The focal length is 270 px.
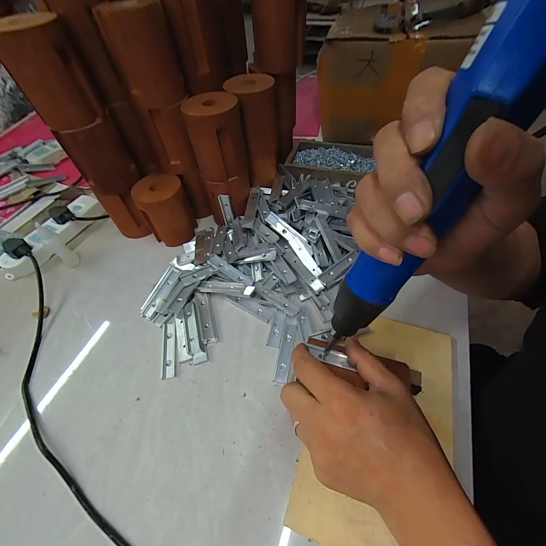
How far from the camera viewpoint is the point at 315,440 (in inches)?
7.80

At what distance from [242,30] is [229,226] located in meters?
0.318

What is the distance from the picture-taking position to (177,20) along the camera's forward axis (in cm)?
35.5

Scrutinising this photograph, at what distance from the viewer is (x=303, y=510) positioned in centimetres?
25.4

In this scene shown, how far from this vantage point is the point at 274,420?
0.309 metres

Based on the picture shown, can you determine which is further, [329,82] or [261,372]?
[329,82]

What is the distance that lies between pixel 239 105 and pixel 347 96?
1.118 ft

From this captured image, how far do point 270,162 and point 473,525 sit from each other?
490mm

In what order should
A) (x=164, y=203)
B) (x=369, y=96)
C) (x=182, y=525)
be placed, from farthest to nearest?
(x=369, y=96) → (x=164, y=203) → (x=182, y=525)

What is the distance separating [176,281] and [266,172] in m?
0.255

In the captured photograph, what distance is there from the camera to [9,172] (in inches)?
26.64

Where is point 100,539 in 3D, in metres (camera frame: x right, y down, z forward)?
(-0.164, 0.254, 0.258)

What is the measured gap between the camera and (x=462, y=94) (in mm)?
118

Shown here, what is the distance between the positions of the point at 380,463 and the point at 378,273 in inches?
4.96

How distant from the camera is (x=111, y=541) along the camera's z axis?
253 millimetres

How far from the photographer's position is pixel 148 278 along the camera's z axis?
454mm

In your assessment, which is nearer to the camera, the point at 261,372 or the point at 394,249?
the point at 394,249

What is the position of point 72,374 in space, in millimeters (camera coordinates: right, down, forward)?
(-261, 133, 353)

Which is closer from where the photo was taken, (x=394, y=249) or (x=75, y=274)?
(x=394, y=249)

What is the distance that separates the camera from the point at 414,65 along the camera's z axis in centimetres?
51.9

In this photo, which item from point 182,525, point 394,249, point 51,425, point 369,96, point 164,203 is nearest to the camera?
point 394,249

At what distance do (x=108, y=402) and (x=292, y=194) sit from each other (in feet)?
1.318

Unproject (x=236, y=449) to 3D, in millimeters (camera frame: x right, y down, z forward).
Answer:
(-40, 192, 294)
